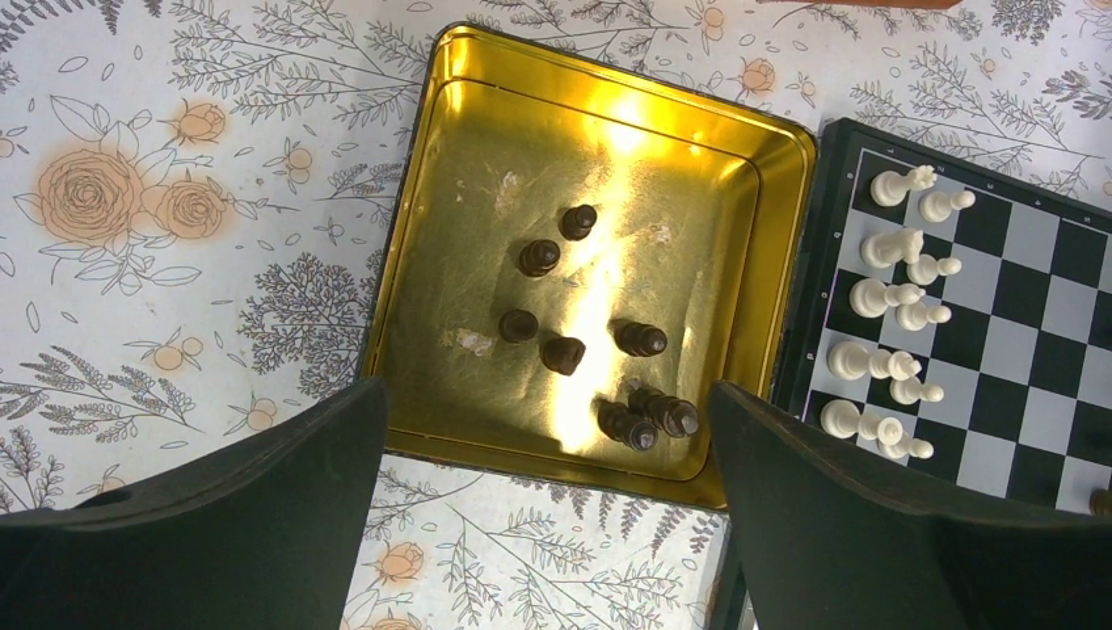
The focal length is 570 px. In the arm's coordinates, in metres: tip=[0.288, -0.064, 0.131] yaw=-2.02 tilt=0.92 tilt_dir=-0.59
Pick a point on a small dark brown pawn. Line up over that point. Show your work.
Small dark brown pawn: at (561, 353)
Going straight down, the gripper lands at: (508, 370)
Offset right in the image: about 0.019 m
Offset up in the image: about 0.008 m
Image right, in the arm's axes = (cos(yaw), sin(yaw)) = (cos(-2.02), sin(-2.02)) = (-0.434, -0.901)
Image up, in the arm's axes = (-sin(yaw), cos(yaw)) = (0.901, -0.434)
Move = offset right * image right + offset up * image up = 0.019 * (-0.434, -0.901) + 0.008 * (0.901, -0.434) = (-0.001, -0.021) m
New position = tip + move = (0.288, -0.064) + (-0.001, -0.021) = (0.287, -0.085) m
Distance to move = sqrt((-0.001)^2 + (-0.021)^2) = 0.021 m
Lined up before the move (within 0.02 m)? 0.021 >= 0.02, so no
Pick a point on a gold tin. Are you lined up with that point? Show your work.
Gold tin: at (554, 131)
Going straight down, the gripper lands at: (508, 370)
Offset right in the image: about 0.020 m
Offset up in the image: about 0.114 m
Image right, in the arm's axes = (cos(yaw), sin(yaw)) = (cos(-2.02), sin(-2.02)) = (-0.434, -0.901)
Image up, in the arm's axes = (-sin(yaw), cos(yaw)) = (0.901, -0.434)
Move = offset right * image right + offset up * image up = 0.020 * (-0.434, -0.901) + 0.114 * (0.901, -0.434) = (0.094, -0.067) m
New position = tip + move = (0.288, -0.064) + (0.094, -0.067) = (0.382, -0.131) m
Distance to move = sqrt(0.094^2 + (-0.067)^2) = 0.115 m
Lined up (within 0.02 m)? 0.115 >= 0.02, so no
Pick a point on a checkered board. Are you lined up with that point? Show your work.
Checkered board: at (1016, 357)
Going straight down, the gripper lands at: (508, 370)
Offset right in the image: about 0.272 m
Offset up in the image: about 0.006 m
Image right, in the arm's axes = (cos(yaw), sin(yaw)) = (cos(-2.02), sin(-2.02)) = (-0.434, -0.901)
Image up, in the arm's axes = (-sin(yaw), cos(yaw)) = (0.901, -0.434)
Move = offset right * image right + offset up * image up = 0.272 * (-0.434, -0.901) + 0.006 * (0.901, -0.434) = (-0.113, -0.248) m
New position = tip + move = (0.288, -0.064) + (-0.113, -0.248) = (0.175, -0.312) m
Distance to move = sqrt((-0.113)^2 + (-0.248)^2) = 0.273 m
Lined up (within 0.02 m)? 0.273 >= 0.02, so no
